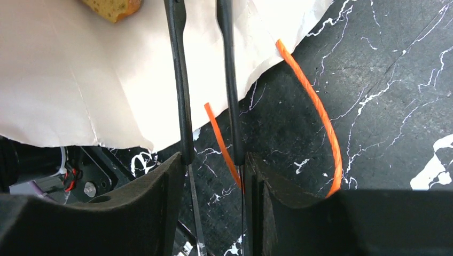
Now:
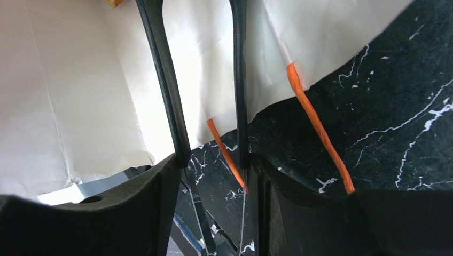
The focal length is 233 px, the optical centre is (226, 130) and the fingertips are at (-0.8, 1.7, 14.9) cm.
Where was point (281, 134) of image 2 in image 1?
[266, 131]
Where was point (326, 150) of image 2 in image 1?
[300, 138]
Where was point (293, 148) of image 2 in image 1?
[275, 140]
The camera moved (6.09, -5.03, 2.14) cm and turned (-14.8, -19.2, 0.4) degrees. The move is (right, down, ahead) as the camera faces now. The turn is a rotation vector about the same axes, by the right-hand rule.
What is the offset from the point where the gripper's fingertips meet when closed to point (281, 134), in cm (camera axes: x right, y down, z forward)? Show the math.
In image 1: (266, 131)
Lens distortion: small
Corrected for the turn = (266, 131) rotated by (14.8, 19.2, -0.4) degrees = (358, 64)
Shift in x = 358 - 281 = 77 px
Pixels from centre = 358 - 226 = 132 px
Depth = (focal length * move right - pixels from centre * move ahead) / shift = (233 * 6.09 - 132 * 2.14) / 77 = (1418.97 - 282.48) / 77 = 1136.49 / 77 = 14.8 cm
Right of the camera = (x - centre x) * depth / focal length = (281 - 226) * 14.8 / 233 = 3.5 cm
Down from the camera = (y - centre y) * depth / focal length = (134 - 130) * 14.8 / 233 = 0.3 cm
Offset = (right, down, depth) - fingertips = (3.5, 0.3, 14.8) - (-0.8, 1.7, 14.9) = (4.3, -1.4, -0.1) cm
Would closing now pinch that exact spot? maybe
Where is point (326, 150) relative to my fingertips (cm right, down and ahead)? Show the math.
In image 1: (300, 138)
Lens distortion: small
Corrected for the turn = (300, 138) rotated by (14.8, 19.2, -0.4) degrees = (405, 71)
Shift in x = 405 - 326 = 79 px
Pixels from centre = 405 - 226 = 179 px
Depth = (focal length * move right - pixels from centre * move ahead) / shift = (233 * 6.09 - 179 * 2.14) / 79 = (1418.97 - 383.06) / 79 = 1035.91 / 79 = 13.1 cm
Right of the camera = (x - centre x) * depth / focal length = (326 - 226) * 13.1 / 233 = 5.6 cm
Down from the camera = (y - centre y) * depth / focal length = (150 - 130) * 13.1 / 233 = 1.1 cm
Offset = (right, down, depth) - fingertips = (5.6, 1.1, 13.1) - (-0.8, 1.7, 14.9) = (6.4, -0.6, -1.8) cm
Would closing now pinch that exact spot? no
